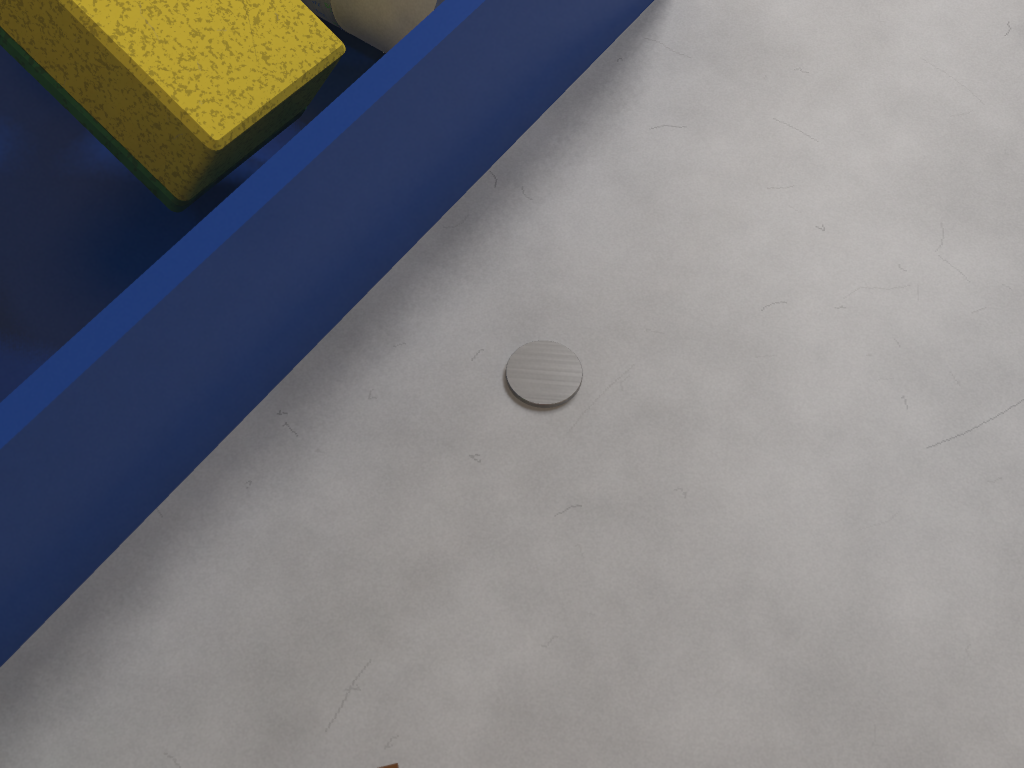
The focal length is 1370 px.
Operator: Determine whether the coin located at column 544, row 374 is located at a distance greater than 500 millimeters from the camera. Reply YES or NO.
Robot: NO.
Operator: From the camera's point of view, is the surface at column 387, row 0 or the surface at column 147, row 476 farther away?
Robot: The surface at column 387, row 0.
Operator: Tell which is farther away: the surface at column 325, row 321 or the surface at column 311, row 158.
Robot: The surface at column 325, row 321.
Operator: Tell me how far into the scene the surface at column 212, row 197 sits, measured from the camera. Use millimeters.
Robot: About 442 millimeters.
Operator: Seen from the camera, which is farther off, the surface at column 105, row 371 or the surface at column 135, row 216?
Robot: The surface at column 135, row 216.
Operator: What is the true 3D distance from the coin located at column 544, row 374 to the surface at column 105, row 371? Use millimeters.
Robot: About 135 millimeters.
